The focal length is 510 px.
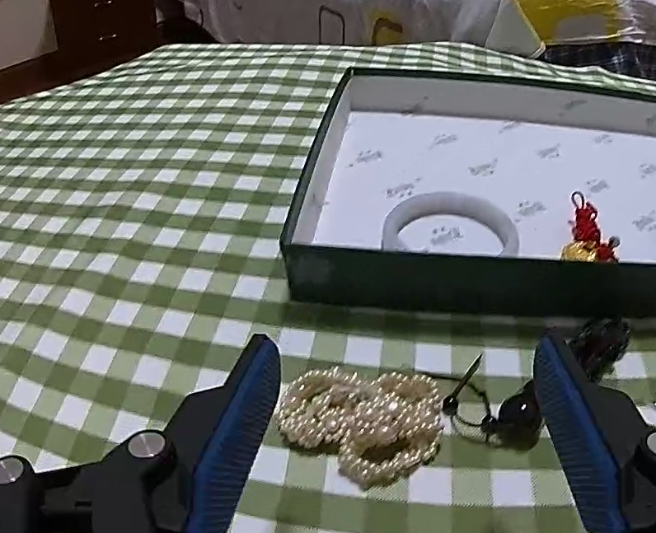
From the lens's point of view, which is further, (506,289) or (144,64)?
(144,64)

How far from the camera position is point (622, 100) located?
0.333 m

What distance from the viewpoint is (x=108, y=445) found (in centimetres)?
17.8

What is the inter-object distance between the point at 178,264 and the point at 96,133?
201 mm

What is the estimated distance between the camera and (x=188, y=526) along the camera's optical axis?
0.225 feet

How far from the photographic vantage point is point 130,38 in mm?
1880

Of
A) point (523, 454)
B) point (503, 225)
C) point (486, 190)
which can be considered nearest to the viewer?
point (523, 454)

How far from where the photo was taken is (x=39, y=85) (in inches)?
73.22

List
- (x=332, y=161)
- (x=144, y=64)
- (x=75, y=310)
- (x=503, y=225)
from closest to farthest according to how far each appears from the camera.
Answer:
(x=75, y=310) → (x=503, y=225) → (x=332, y=161) → (x=144, y=64)

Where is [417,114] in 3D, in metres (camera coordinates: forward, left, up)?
(0.370, -0.067, 0.116)

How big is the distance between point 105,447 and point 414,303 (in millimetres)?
145

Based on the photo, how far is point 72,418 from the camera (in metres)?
0.187

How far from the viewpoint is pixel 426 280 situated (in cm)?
20.8

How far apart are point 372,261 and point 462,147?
0.546 feet

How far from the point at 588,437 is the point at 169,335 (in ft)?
0.607

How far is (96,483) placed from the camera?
0.233 ft

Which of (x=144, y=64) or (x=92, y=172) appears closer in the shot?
(x=92, y=172)

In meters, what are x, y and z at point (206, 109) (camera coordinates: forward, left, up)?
(0.399, 0.103, 0.127)

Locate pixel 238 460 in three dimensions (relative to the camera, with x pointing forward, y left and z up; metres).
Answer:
(0.093, 0.018, -0.038)

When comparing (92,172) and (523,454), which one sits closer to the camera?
(523,454)

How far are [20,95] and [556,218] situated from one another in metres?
2.223

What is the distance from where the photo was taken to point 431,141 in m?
0.337

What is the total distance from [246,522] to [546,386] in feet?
0.366
